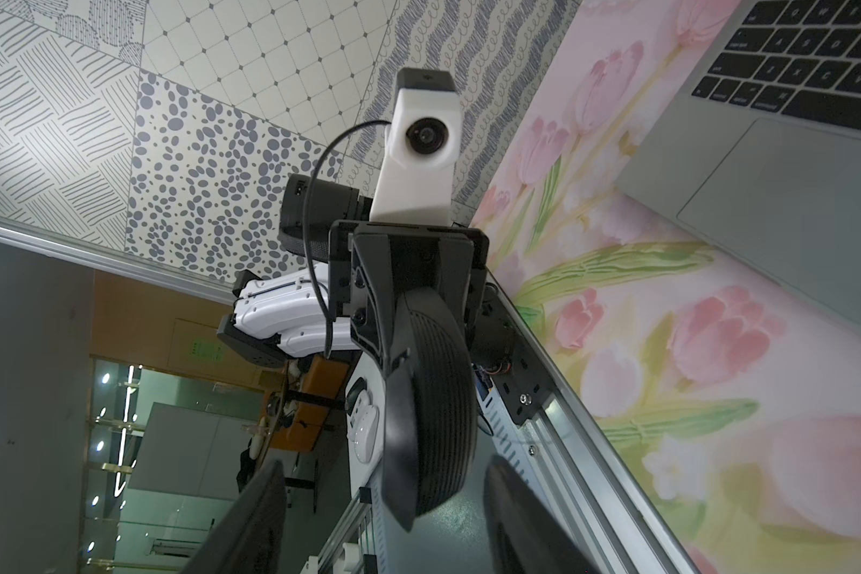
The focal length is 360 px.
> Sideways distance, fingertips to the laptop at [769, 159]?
28.5 cm right.
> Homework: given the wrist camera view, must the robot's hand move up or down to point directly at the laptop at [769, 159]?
Up.
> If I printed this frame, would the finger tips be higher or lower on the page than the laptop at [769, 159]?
Lower.
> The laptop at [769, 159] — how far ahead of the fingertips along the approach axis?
About 21.4 cm.
